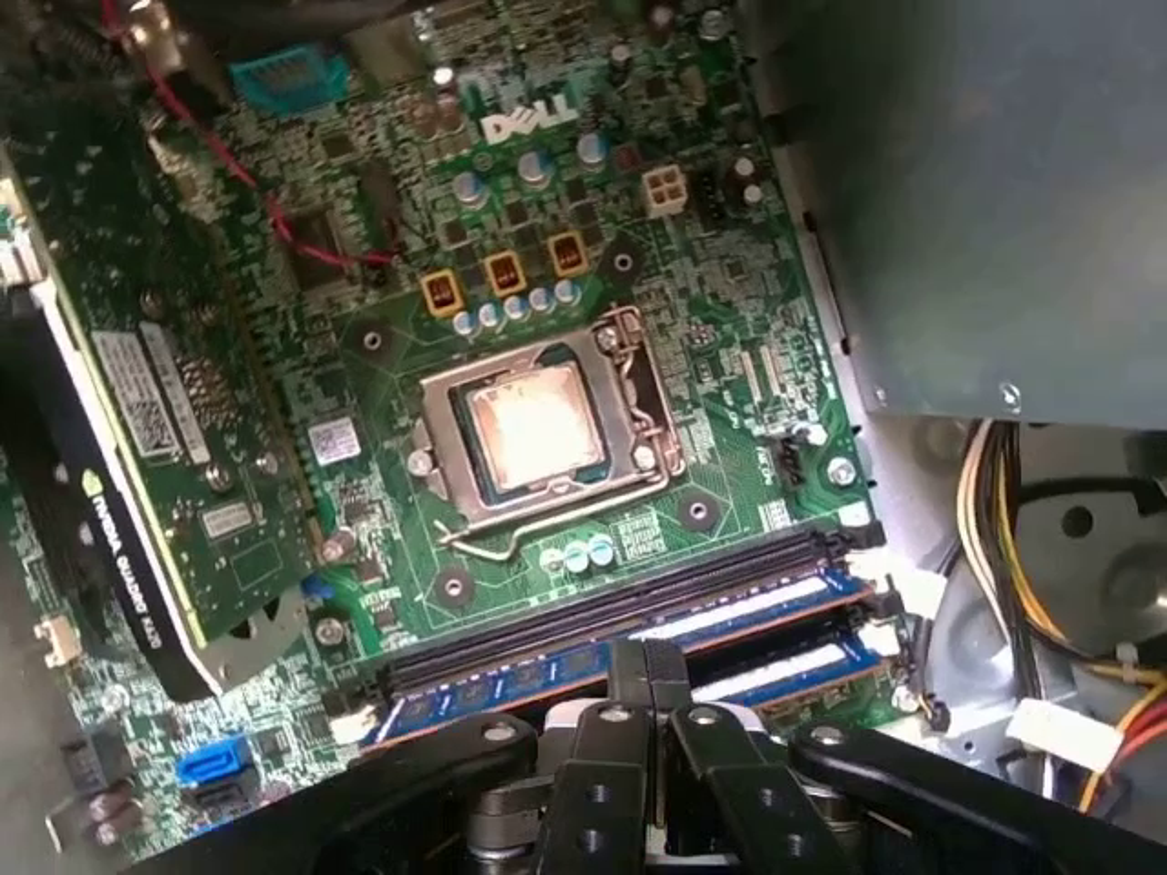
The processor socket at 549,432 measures 51 millimeters across.
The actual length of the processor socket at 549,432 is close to 73 millimeters.
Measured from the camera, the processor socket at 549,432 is 204 millimeters away.
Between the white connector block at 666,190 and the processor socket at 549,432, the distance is 73 millimeters.
